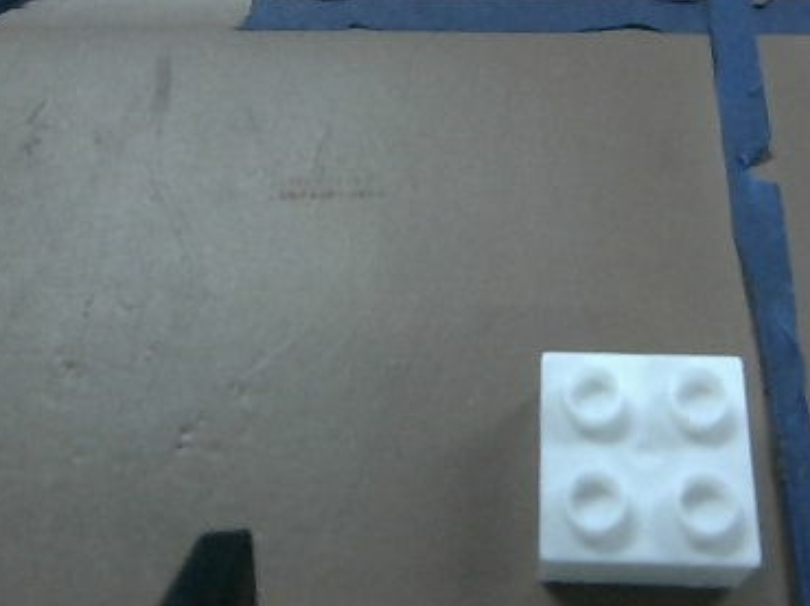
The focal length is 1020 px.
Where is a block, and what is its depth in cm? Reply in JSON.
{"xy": [646, 491], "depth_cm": 14.9}
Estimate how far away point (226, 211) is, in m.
0.198
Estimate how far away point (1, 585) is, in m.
0.164
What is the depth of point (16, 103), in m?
0.211
